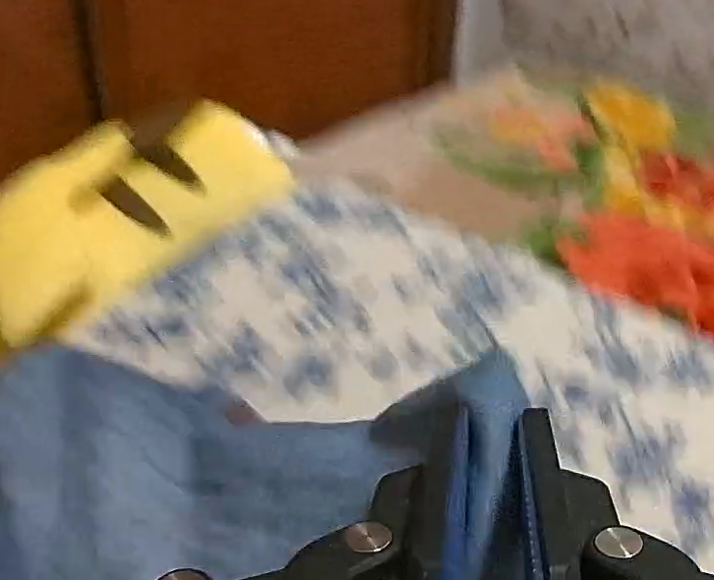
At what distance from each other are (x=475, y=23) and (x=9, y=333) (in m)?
2.089

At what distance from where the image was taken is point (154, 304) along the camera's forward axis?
362 mm

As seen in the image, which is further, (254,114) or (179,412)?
(254,114)

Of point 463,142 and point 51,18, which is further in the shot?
point 463,142

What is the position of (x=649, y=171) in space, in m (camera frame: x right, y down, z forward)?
(0.523, -0.216, 0.994)

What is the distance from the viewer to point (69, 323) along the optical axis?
536 mm

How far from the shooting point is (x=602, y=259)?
0.801 metres

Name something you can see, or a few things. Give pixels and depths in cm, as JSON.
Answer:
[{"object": "pants", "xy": [136, 478], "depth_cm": 18.7}]

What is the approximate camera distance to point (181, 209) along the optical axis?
1.972 ft

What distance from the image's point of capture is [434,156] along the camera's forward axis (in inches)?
36.21

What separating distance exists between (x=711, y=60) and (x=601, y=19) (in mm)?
404

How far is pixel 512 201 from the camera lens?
87.7 centimetres

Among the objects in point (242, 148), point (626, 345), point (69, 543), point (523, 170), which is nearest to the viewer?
point (69, 543)

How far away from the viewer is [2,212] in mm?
526

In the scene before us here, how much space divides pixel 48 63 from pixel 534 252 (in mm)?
715

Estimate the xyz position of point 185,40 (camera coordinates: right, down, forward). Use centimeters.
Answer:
(-26.1, -34.8, 80.3)

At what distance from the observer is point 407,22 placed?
1152 mm

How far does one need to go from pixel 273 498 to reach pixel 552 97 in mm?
1180
